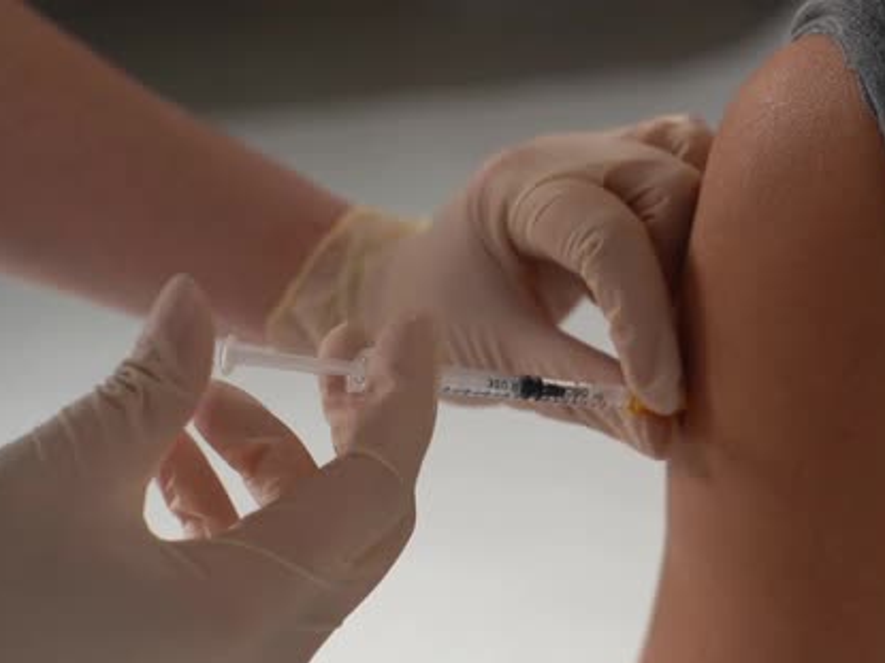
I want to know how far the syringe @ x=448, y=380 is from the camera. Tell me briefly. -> Roughly 25 in from the viewpoint.
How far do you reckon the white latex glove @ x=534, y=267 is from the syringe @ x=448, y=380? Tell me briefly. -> Roughly 3 in in a straight line.
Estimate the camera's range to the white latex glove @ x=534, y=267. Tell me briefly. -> Approximately 27 in.
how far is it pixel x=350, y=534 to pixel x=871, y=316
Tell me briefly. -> Roughly 6 in.
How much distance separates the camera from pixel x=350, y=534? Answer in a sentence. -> It's 22 in away.
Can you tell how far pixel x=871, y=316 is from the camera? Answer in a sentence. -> I'd say 22 in.
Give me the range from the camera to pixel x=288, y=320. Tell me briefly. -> About 29 in.
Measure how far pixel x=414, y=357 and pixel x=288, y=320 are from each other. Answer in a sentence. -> I'd say 6 in.
